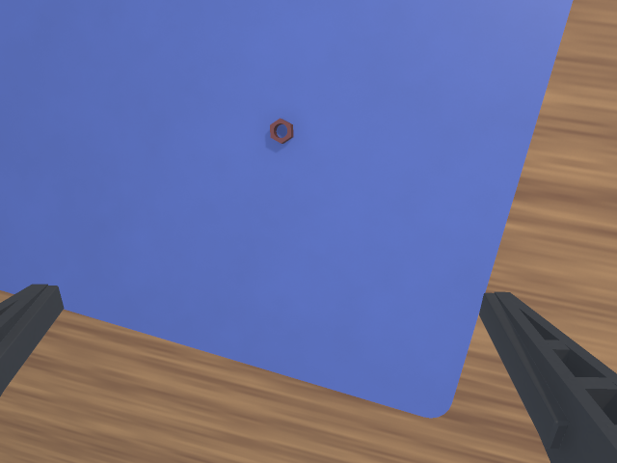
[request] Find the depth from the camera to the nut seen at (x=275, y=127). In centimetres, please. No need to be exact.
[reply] ~29 centimetres
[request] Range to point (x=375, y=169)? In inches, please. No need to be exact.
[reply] ~11 inches
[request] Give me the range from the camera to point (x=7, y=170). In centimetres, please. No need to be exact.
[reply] ~33 centimetres
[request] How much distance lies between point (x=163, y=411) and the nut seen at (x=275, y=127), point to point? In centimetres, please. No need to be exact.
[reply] ~21 centimetres
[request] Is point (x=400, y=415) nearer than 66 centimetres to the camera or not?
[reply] yes
